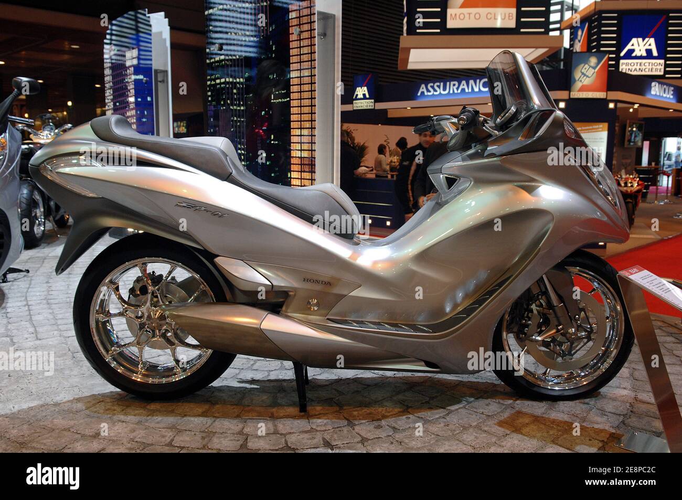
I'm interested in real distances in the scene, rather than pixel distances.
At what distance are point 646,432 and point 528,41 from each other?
7.40 metres

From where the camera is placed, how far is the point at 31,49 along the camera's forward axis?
7.68 metres

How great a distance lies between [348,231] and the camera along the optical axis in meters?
2.46

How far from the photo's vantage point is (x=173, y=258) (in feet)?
7.56

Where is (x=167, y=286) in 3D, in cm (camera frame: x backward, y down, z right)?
(-240, 17, -79)

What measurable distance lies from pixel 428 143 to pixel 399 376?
361 centimetres

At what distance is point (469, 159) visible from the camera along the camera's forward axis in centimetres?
240

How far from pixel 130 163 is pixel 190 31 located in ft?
24.8

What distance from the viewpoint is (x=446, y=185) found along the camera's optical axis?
2.64 m

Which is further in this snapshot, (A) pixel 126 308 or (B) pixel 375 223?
(B) pixel 375 223

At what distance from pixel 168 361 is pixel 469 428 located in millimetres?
1706

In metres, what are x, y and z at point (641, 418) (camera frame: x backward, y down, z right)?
(-2.33, 0.75, 1.33)

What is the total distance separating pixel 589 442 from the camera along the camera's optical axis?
2111 millimetres

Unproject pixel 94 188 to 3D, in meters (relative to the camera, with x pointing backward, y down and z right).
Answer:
(-2.23, -0.26, -1.05)

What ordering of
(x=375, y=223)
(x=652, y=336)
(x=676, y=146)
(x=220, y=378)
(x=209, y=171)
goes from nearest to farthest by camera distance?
1. (x=652, y=336)
2. (x=209, y=171)
3. (x=220, y=378)
4. (x=375, y=223)
5. (x=676, y=146)

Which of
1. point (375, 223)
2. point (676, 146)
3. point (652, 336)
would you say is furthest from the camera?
point (676, 146)

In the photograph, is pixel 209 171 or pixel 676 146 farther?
pixel 676 146

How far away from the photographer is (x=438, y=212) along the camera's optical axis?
93.9 inches

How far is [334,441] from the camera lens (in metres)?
2.10

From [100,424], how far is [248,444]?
2.18 feet

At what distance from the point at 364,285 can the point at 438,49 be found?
7948 millimetres

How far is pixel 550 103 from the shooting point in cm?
238

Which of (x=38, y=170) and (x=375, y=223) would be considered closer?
(x=38, y=170)
